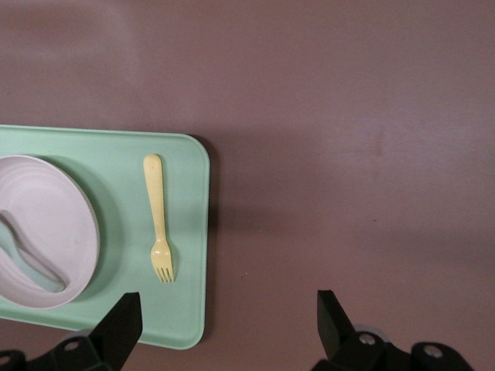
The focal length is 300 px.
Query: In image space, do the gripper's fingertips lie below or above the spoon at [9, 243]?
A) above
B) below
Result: B)
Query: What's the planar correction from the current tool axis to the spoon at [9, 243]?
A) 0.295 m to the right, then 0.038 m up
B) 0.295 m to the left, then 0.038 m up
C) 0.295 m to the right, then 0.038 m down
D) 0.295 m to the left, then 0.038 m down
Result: D)
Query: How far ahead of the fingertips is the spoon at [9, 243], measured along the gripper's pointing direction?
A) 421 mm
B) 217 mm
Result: B)
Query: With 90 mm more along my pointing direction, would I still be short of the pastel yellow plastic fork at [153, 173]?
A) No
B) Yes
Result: B)
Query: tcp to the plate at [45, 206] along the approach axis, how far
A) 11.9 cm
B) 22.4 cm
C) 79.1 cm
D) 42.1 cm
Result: B)
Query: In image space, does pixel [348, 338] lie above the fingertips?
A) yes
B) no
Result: B)
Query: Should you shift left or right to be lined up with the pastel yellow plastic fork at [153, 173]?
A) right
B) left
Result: B)
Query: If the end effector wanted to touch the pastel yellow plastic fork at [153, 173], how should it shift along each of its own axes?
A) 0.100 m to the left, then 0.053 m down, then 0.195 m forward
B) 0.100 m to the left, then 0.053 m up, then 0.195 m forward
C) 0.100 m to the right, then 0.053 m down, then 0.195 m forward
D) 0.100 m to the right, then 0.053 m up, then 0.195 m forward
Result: B)
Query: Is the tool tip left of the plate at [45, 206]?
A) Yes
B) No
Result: B)
